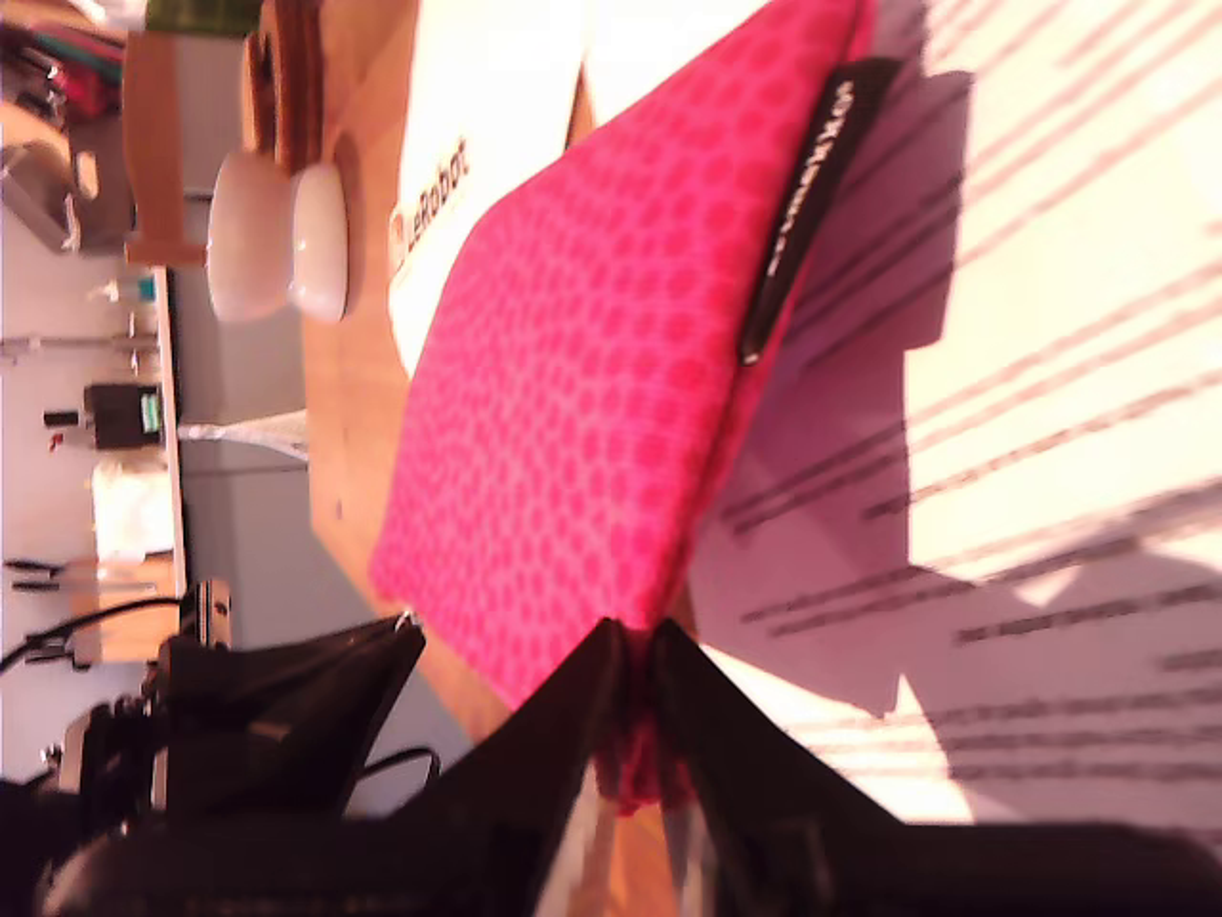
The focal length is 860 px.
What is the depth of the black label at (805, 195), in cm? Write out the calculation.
Physical size ≈ 4.5 cm
Edge pixels: (737, 339), (871, 58)
Apparent size = √((871 − 737)² + (339 − 58)²) = 311 px
Distance = focal length × physical size ÷ apparent size = 860 × 4.5 ÷ 311 = 12.4 cm
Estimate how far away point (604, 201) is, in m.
0.166
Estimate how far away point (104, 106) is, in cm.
236.9
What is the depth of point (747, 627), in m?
0.206
